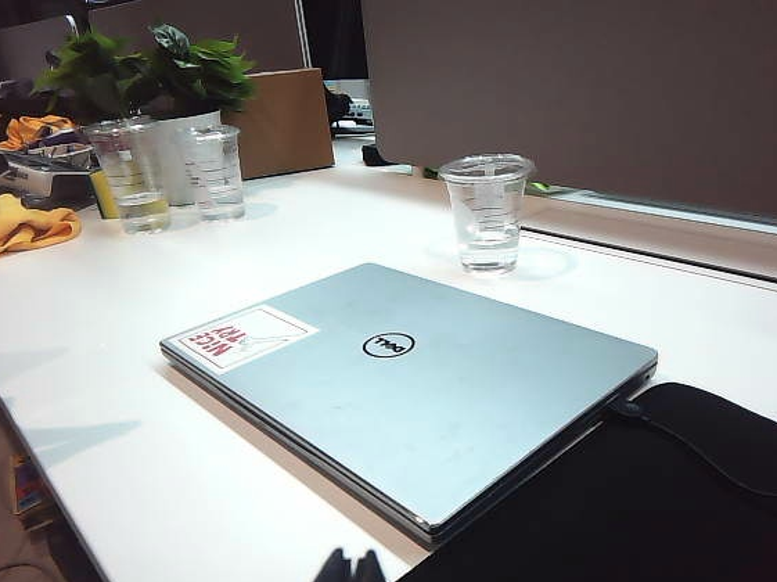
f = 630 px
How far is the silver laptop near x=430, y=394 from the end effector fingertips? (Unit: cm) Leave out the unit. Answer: 31.8
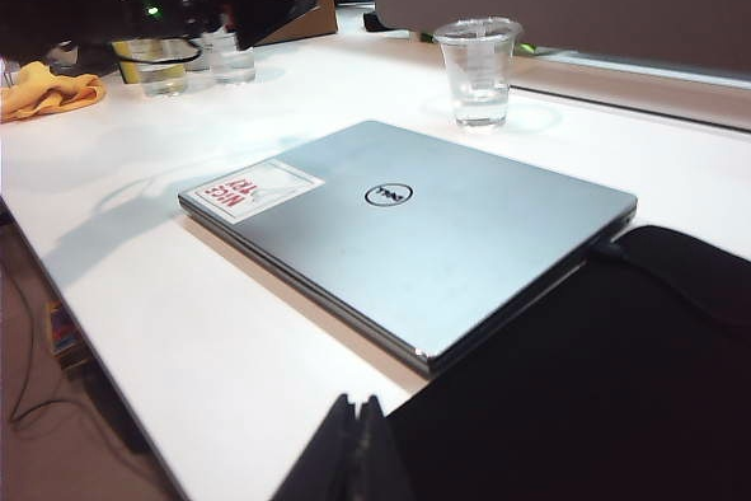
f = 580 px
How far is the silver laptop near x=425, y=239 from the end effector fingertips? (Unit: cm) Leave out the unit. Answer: 31.3
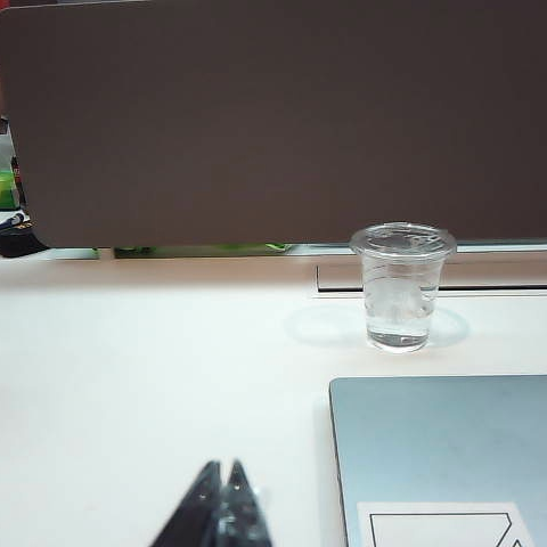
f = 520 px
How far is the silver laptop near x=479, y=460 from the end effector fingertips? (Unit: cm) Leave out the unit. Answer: 28.1
